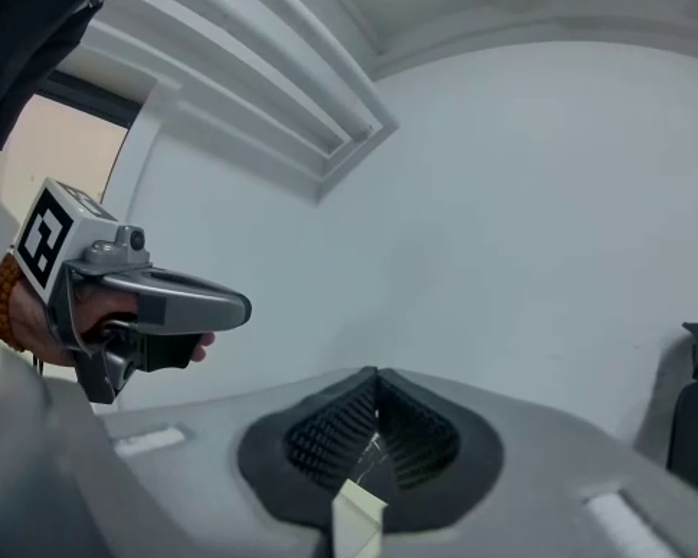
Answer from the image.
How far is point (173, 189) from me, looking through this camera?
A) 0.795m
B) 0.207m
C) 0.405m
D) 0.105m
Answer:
A) 0.795m
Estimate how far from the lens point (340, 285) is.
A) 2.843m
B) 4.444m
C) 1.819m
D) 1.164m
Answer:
D) 1.164m
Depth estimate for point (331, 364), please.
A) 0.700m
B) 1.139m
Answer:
B) 1.139m
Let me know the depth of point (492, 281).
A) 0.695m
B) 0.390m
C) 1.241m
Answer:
A) 0.695m
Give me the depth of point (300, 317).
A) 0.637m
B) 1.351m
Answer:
B) 1.351m
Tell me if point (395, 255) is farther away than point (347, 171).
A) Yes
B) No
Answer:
B) No
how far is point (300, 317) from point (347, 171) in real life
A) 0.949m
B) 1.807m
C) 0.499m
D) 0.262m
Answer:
A) 0.949m
